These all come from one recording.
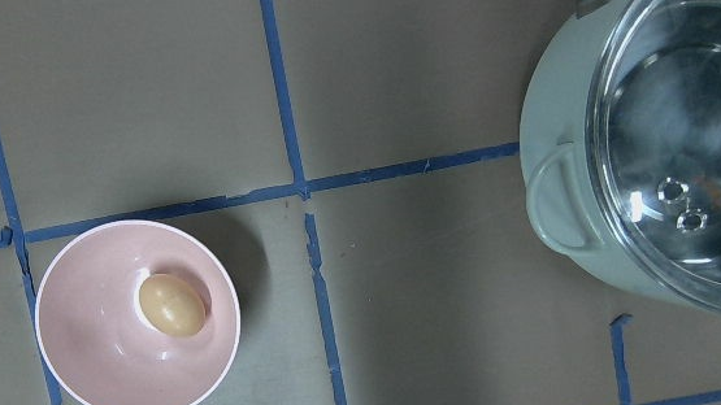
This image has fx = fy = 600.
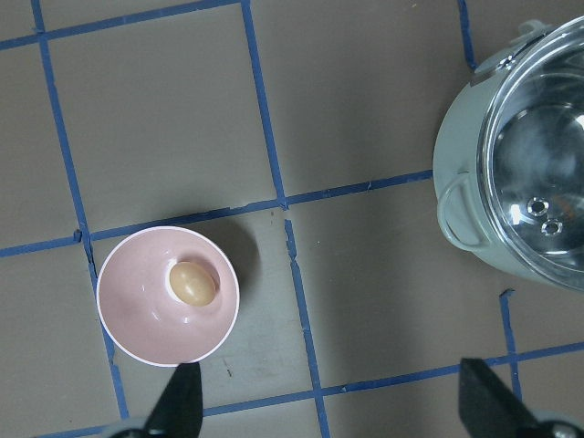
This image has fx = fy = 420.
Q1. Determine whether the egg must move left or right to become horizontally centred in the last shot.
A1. right

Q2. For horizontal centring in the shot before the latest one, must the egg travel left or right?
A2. right

